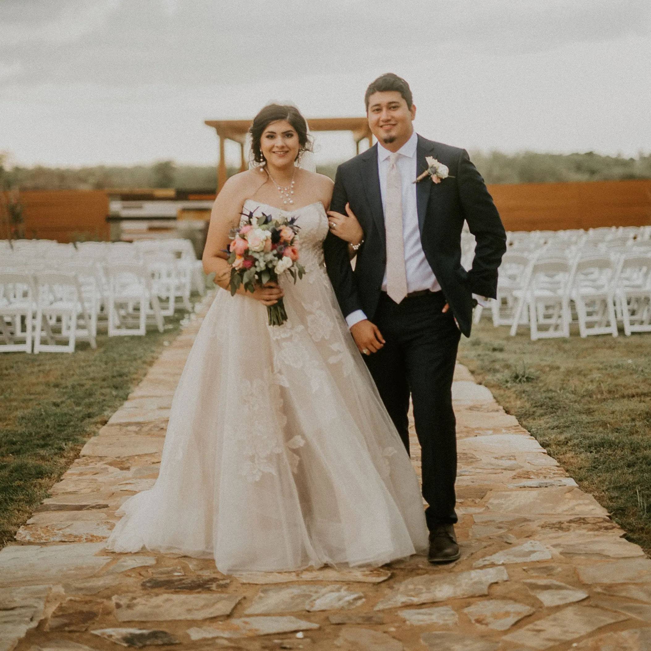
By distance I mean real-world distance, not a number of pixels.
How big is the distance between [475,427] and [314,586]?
297 centimetres

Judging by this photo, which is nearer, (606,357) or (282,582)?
(282,582)

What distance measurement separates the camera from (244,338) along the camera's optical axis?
12.5ft

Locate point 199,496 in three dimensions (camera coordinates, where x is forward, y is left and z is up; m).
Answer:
(3.82, 0.54, -0.74)

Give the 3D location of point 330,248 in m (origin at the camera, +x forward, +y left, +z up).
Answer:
(3.86, -0.02, 0.34)

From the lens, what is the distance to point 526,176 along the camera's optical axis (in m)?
34.2

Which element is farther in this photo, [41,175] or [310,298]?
[41,175]

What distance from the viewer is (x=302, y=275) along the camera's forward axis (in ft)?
11.7

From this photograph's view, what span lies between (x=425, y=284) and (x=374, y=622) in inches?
52.8

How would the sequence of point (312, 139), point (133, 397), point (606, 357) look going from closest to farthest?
point (312, 139), point (133, 397), point (606, 357)

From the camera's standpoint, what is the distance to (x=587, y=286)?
442 inches

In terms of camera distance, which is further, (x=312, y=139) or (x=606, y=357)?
(x=606, y=357)

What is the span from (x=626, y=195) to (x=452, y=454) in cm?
2424

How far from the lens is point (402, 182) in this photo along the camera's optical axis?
12.0 feet

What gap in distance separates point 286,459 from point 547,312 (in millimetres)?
9705

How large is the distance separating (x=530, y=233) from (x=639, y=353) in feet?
34.0

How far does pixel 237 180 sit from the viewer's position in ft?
12.6

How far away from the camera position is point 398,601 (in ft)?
10.6

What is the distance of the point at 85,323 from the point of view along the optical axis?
1088 cm

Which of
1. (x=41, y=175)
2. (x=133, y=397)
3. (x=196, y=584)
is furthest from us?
(x=41, y=175)

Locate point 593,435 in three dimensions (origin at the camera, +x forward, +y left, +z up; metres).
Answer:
(5.60, -1.70, -0.70)

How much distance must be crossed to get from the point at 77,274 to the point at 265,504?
707 cm

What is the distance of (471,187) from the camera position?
3.63 m
